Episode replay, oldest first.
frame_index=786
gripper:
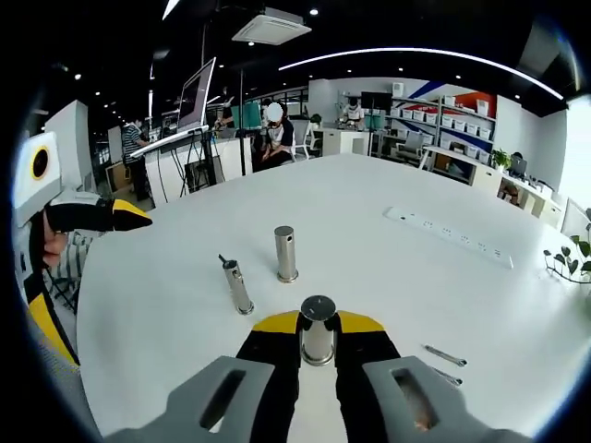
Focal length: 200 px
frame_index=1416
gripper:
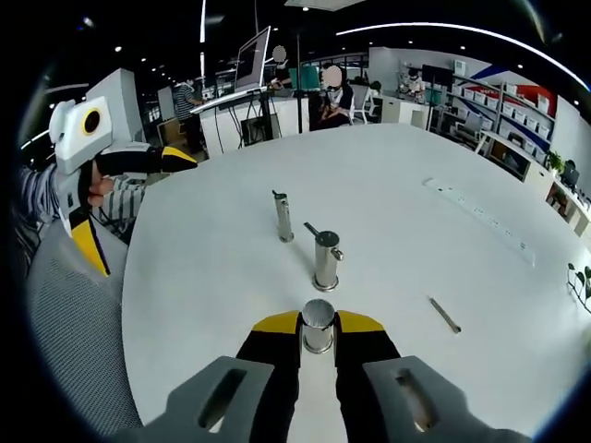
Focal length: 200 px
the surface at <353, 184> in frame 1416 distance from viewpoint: 34.2 centimeters
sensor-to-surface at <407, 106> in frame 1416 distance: 262.4 centimeters
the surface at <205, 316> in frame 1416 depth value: 16.6 centimeters
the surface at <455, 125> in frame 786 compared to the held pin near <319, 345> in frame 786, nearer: the held pin near <319, 345> in frame 786
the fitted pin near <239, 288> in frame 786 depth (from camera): 15.8 centimeters
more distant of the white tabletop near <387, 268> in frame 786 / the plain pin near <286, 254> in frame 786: the white tabletop
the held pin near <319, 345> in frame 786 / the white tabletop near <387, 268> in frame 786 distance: 15.7 centimeters
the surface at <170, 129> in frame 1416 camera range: 321.3 centimeters
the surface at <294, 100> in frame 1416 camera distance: 175.0 centimeters
